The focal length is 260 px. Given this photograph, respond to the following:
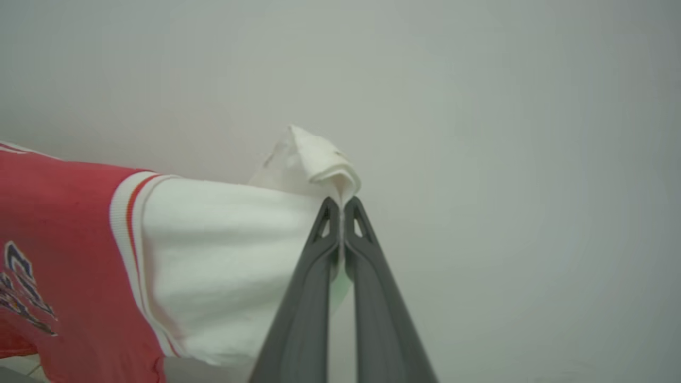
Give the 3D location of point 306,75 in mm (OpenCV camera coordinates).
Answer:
(-36, -127, 294)

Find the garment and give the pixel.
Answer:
(223, 255)

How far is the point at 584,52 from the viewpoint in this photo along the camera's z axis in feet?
0.913

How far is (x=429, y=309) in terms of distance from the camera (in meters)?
0.364

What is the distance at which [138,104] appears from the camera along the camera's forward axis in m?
0.297

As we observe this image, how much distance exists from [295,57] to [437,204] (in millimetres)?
242

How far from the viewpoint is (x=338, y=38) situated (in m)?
0.288

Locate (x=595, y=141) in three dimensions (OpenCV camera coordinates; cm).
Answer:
(30.7, -5.6, 29.9)

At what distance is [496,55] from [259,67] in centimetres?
26.6

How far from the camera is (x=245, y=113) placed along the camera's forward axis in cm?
29.9

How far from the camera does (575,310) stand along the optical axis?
0.369m

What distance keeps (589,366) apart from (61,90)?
0.852m

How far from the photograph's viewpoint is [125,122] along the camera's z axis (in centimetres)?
30.2

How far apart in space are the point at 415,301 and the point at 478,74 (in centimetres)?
30.0

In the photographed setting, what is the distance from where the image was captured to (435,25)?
0.283m

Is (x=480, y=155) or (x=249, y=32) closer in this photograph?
(x=249, y=32)
